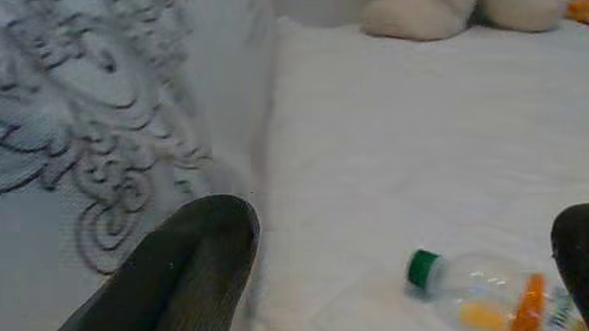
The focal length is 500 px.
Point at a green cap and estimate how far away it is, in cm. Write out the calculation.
Pixel: (422, 258)
Endpoints: (413, 284), (428, 252)
Size in pixels = sqrt((428 - 413)^2 + (284 - 252)^2) = 35 px
Actual size ≈ 2.8 cm
Depth = focal length * actual size / size in pixels = 500 * 2.8 / 35 = 40.0 cm
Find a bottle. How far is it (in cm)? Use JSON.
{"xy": [481, 294], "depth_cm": 38.5}
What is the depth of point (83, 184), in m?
0.171
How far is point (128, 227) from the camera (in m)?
0.184
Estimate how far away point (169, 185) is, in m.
0.222
